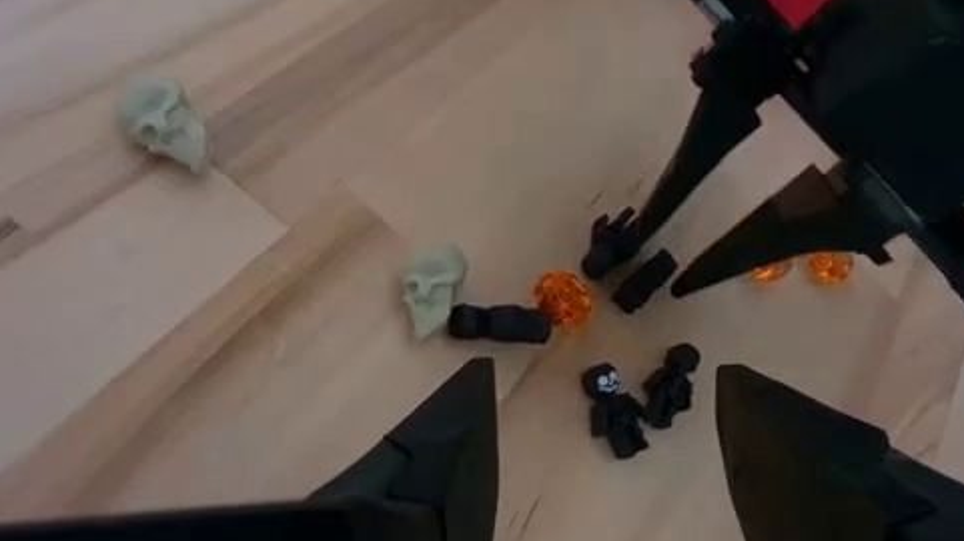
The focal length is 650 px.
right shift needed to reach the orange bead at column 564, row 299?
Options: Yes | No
No

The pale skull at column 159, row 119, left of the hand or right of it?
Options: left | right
left

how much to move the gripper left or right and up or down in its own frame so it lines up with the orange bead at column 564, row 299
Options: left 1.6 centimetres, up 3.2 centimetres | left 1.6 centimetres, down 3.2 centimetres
left 1.6 centimetres, down 3.2 centimetres

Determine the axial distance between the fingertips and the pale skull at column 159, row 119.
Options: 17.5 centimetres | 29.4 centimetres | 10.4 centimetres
10.4 centimetres

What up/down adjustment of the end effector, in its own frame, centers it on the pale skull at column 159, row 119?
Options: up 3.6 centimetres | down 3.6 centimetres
up 3.6 centimetres

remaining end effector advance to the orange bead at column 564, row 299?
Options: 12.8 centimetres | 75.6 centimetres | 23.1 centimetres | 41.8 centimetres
12.8 centimetres

